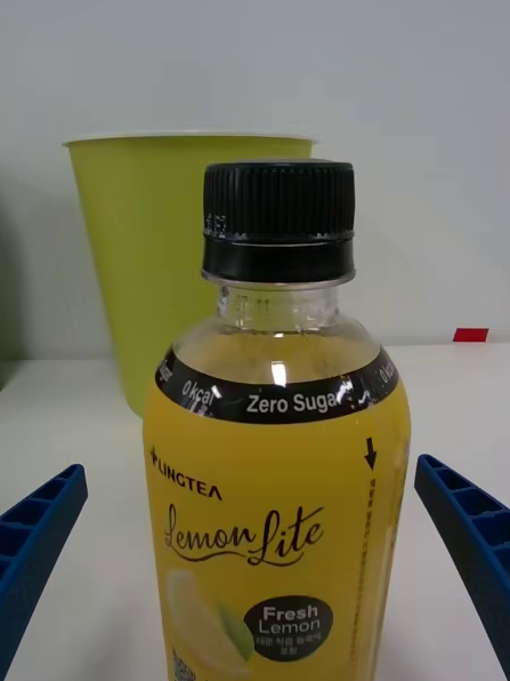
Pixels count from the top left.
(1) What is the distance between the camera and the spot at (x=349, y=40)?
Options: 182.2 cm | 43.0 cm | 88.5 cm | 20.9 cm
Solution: 43.0 cm
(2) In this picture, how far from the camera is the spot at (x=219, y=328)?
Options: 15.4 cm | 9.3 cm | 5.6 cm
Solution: 9.3 cm
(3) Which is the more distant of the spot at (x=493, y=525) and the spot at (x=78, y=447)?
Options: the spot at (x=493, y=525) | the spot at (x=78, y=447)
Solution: the spot at (x=78, y=447)
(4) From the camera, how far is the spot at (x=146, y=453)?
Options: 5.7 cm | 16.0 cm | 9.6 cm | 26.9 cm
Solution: 9.6 cm
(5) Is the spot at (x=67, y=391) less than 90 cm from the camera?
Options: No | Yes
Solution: Yes
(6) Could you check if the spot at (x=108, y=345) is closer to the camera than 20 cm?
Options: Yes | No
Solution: No
